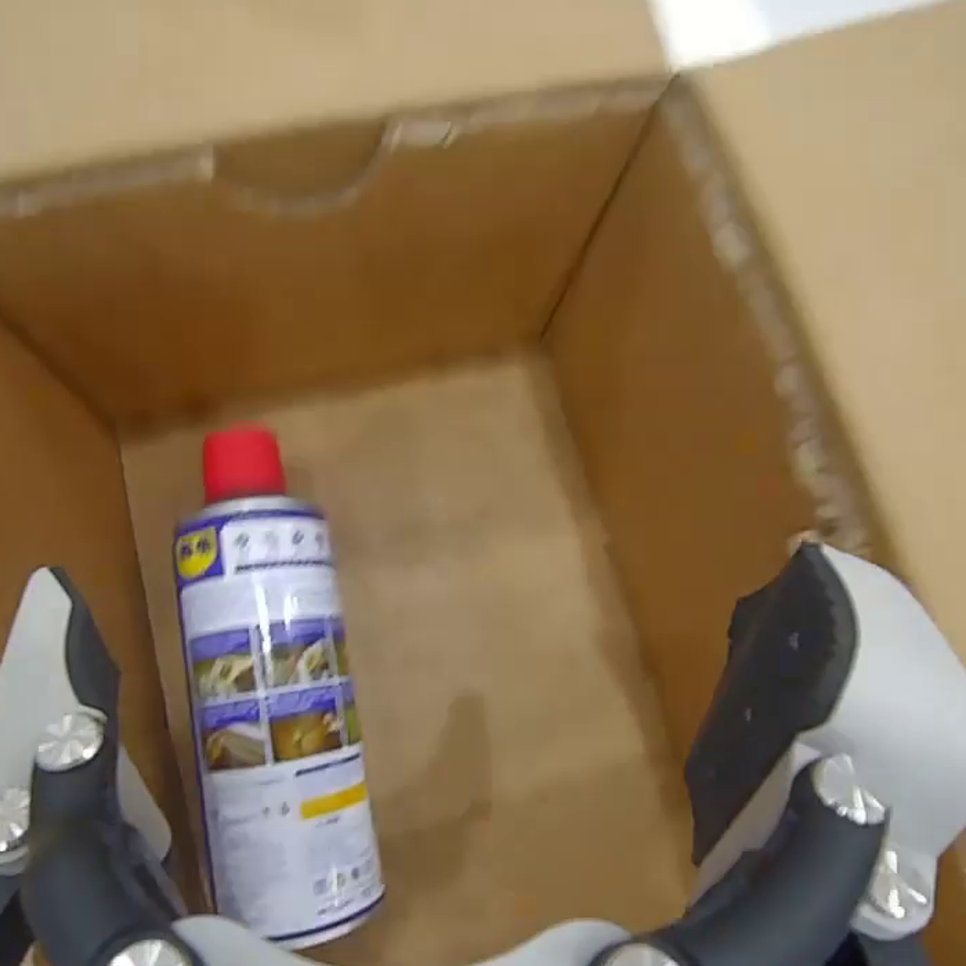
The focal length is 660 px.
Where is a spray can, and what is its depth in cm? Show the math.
Pixel: (274, 694)
Edge pixels: (190, 700), (350, 675)
Size in pixels = sqrt((350 - 190)^2 + (700 - 675)^2) = 162 px
Physical size ≈ 5.8 cm
Distance from the camera = focal length * physical size / size in pixels = 660 * 5.8 / 162 = 23.6 cm
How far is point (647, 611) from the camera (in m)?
0.300
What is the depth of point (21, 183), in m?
0.171
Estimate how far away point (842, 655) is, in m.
0.076
